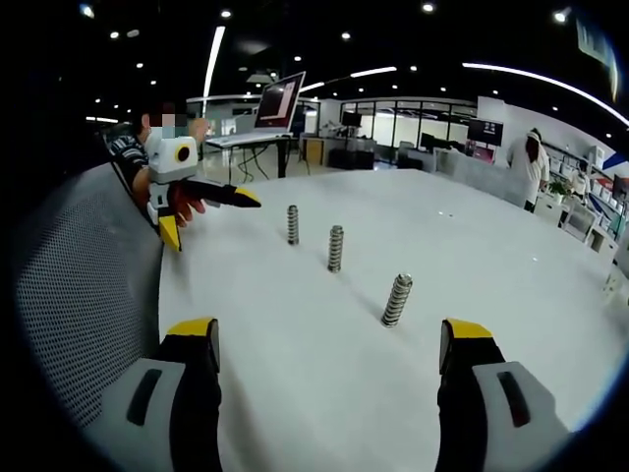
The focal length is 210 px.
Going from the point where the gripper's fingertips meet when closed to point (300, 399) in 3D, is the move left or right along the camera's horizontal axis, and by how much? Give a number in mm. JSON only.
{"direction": "left", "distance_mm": 20}

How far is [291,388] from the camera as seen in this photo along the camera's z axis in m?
0.122

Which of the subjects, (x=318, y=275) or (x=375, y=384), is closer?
(x=375, y=384)

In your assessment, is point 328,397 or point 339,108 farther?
point 339,108

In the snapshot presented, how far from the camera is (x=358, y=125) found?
4191 millimetres

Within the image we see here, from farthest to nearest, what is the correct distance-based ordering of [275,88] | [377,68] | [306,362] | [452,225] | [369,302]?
[377,68] > [275,88] > [452,225] > [369,302] > [306,362]

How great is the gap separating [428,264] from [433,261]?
0.56 inches

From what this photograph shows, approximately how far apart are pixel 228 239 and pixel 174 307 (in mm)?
160

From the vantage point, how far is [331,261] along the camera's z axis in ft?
0.823

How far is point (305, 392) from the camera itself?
12.0 cm

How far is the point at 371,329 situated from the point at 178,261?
10.83 inches

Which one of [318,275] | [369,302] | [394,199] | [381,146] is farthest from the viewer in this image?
[381,146]

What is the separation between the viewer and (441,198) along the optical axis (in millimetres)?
616

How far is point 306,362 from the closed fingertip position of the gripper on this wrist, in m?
0.050

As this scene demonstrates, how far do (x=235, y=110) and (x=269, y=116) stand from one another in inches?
212.97

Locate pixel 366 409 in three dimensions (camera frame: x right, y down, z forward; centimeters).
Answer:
(3.1, 12.6, 10.7)

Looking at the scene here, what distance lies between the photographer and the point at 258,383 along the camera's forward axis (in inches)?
4.85

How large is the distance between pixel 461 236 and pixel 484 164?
2.729 feet

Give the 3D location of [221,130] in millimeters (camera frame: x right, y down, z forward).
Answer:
(-2581, -2664, 4447)

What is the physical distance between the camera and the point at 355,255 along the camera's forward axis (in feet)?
0.967

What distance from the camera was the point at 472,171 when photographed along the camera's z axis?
2.911 feet

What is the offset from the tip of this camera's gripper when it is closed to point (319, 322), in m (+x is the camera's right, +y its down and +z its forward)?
(-0.006, 0.022, 0.061)

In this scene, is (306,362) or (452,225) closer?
(306,362)

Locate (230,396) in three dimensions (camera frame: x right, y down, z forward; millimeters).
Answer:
(-68, 121, 108)

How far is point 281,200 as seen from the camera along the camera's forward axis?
50.1cm

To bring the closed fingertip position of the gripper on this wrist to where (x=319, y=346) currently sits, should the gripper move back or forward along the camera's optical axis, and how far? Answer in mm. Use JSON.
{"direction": "forward", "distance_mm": 35}

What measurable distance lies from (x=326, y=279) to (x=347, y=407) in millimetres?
152
